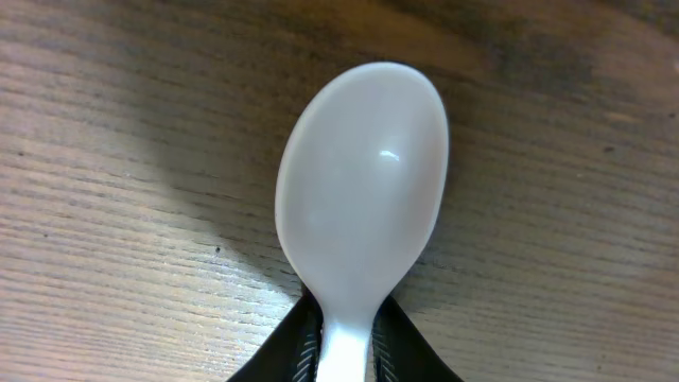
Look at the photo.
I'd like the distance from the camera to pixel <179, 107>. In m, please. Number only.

0.066

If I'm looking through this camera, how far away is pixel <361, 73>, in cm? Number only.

6.1

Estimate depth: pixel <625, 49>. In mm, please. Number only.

60

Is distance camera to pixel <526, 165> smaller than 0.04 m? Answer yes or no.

No

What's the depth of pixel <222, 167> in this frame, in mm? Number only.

72

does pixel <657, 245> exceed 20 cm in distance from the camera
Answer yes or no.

No

